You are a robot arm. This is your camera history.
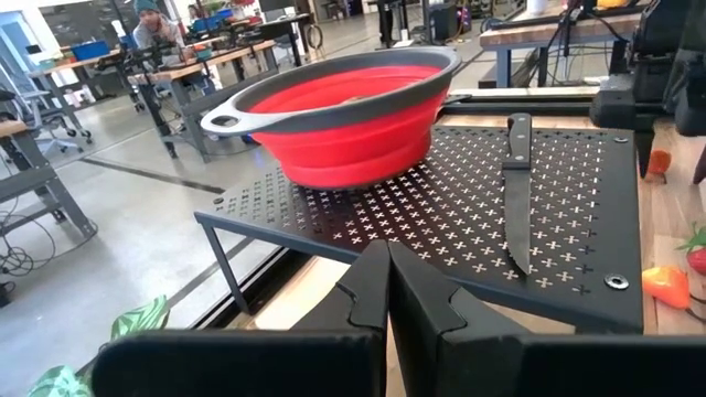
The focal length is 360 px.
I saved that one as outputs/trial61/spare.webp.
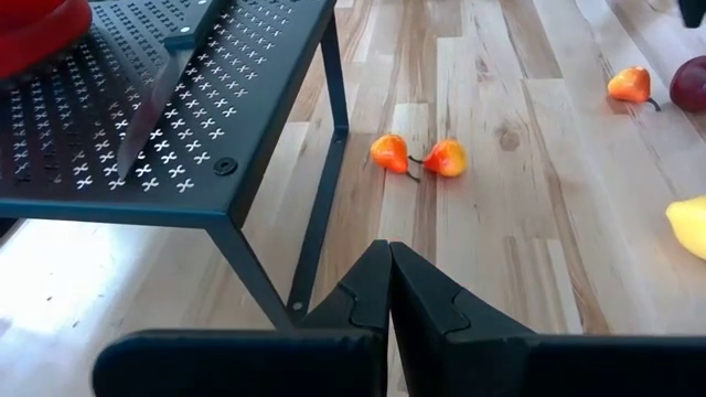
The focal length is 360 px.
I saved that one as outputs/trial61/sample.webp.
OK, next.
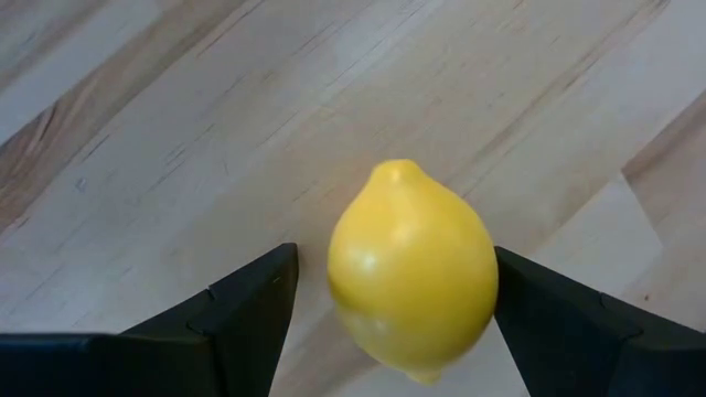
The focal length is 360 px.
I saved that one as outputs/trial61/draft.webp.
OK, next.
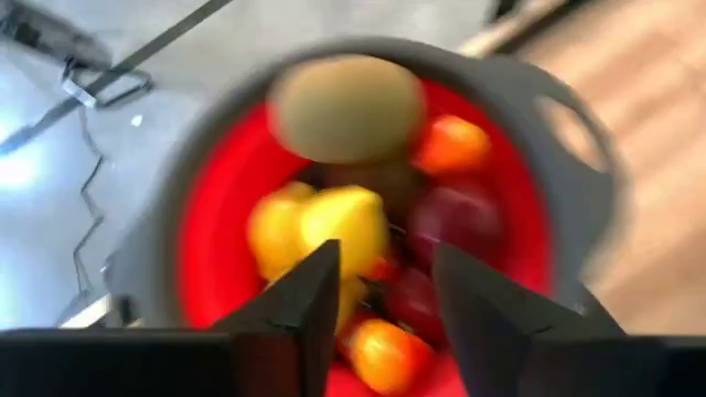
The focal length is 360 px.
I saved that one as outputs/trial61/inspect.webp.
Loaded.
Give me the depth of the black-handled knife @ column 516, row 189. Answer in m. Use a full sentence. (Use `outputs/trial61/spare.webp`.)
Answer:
The distance between the camera and the black-handled knife @ column 516, row 189 comes out to 0.244 metres.
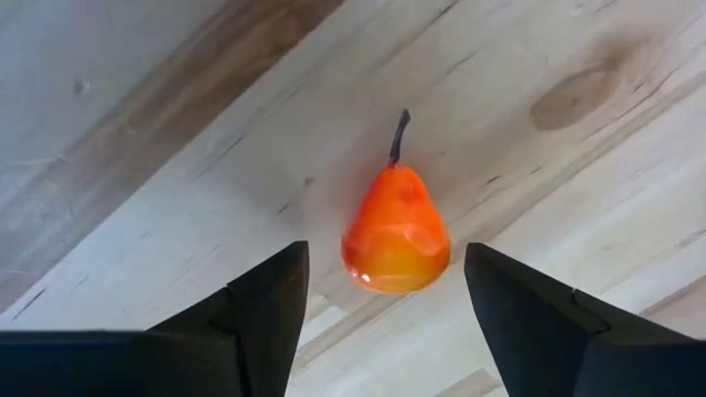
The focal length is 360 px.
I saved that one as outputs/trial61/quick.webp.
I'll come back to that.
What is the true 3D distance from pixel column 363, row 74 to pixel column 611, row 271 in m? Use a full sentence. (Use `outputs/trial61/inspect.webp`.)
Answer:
The estimated distance from pixel column 611, row 271 to pixel column 363, row 74 is 0.313 metres.
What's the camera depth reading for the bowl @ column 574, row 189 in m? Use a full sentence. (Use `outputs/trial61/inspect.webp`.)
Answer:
The picture puts the bowl @ column 574, row 189 at a depth of 0.147 metres.
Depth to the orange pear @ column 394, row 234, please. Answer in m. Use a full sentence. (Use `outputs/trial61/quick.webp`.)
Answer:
The camera depth at the orange pear @ column 394, row 234 is 0.096 metres.
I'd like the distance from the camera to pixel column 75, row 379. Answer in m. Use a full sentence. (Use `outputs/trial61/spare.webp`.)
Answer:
In camera coordinates, pixel column 75, row 379 has a depth of 0.183 metres.
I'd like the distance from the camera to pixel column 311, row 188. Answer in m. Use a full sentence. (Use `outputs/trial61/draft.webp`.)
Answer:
Pixel column 311, row 188 is at a depth of 0.106 metres.
